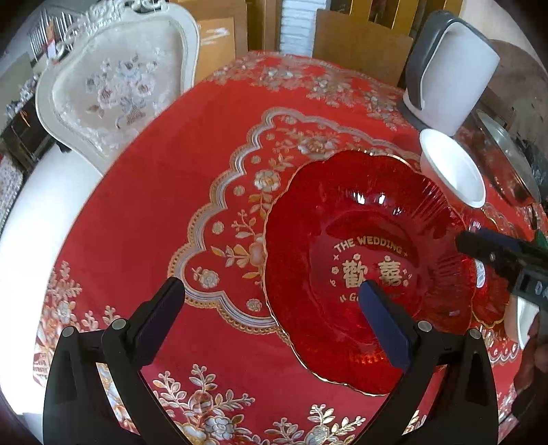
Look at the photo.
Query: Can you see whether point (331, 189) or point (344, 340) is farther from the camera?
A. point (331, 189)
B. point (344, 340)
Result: A. point (331, 189)
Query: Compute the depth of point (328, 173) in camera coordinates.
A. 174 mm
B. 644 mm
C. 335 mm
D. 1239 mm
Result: A. 174 mm
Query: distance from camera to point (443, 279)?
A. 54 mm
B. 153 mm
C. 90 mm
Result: B. 153 mm
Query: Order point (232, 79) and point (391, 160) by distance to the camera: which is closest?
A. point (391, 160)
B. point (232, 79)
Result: A. point (391, 160)
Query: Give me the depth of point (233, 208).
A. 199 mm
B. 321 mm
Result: A. 199 mm
